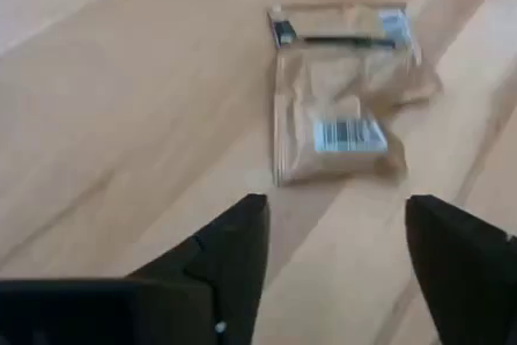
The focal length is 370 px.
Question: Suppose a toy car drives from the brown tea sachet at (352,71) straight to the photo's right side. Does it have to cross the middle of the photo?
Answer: No.

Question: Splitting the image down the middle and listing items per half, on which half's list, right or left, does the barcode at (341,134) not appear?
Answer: Left.

